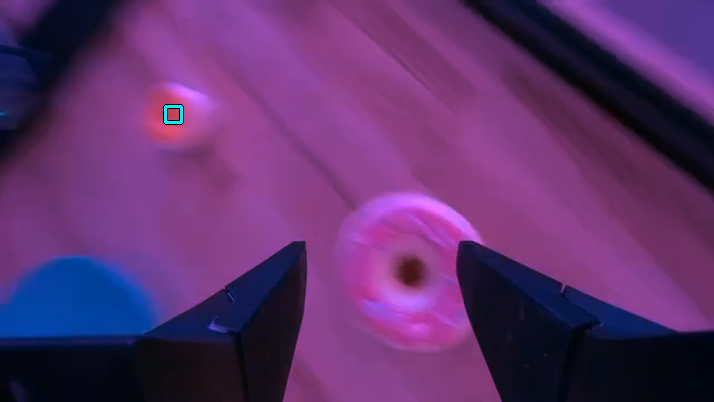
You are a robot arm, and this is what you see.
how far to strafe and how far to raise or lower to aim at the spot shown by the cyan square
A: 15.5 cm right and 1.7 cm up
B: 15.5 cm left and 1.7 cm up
B
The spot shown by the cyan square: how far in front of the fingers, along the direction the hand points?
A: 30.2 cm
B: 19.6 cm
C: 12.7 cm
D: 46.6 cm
B
